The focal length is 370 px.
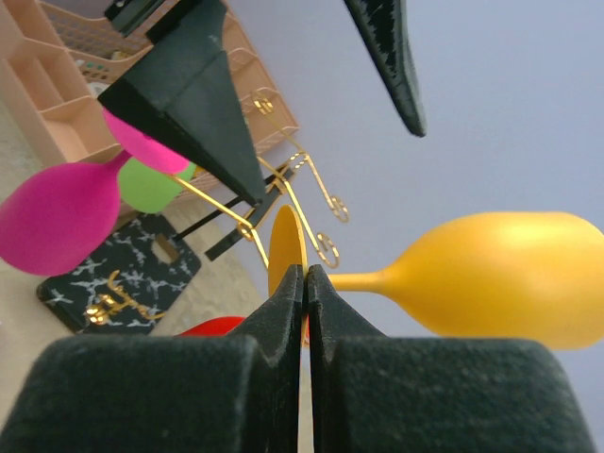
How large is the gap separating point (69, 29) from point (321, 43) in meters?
0.434

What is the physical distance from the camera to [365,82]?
697 mm

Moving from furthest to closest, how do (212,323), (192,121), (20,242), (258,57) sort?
(258,57) → (212,323) → (20,242) → (192,121)

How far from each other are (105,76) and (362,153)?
49.7cm

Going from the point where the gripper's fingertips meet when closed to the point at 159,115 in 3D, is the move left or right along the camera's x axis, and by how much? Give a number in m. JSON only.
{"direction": "left", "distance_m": 0.059}

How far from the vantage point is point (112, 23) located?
0.432ft

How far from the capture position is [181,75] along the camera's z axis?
159mm

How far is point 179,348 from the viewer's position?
0.034m

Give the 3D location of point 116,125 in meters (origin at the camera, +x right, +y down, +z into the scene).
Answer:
(-0.134, -0.074, 0.257)

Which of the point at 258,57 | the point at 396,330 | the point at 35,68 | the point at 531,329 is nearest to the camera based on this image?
the point at 531,329

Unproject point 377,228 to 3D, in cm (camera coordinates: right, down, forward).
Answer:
(14.0, -0.5, 75.8)

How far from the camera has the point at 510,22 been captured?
61.2 centimetres

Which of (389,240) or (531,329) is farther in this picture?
(389,240)

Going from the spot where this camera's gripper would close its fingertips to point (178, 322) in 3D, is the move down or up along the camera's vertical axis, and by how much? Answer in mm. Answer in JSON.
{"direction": "down", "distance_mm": 131}

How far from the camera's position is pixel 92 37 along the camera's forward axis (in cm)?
65.7

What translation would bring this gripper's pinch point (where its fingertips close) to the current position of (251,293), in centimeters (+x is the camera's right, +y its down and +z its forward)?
(-12.5, 12.2, 67.2)

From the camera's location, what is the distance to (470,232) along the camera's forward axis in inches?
7.35

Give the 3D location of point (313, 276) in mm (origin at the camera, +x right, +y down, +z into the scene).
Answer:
(2, 15, 128)

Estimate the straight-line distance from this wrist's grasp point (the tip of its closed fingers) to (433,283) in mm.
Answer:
71

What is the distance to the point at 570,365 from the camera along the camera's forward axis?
0.721 m

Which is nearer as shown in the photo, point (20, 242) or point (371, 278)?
point (371, 278)

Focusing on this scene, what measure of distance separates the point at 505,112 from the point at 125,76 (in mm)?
676

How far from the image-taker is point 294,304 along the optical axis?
3.98 inches

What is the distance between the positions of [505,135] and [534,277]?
0.574m

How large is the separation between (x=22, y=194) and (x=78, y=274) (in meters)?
0.197

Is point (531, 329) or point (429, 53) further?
point (429, 53)
